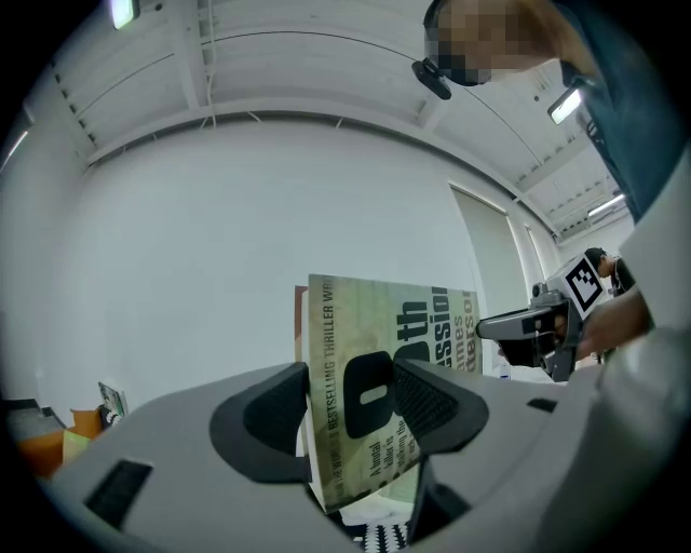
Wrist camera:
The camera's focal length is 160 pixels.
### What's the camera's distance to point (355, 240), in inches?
approximately 30.0 in

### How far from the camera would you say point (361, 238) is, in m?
approximately 0.771 m

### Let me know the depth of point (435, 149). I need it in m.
approximately 1.238 m

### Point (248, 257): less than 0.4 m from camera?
nope

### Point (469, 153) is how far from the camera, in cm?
approximately 116.4 cm

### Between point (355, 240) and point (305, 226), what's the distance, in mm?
approximately 247 mm

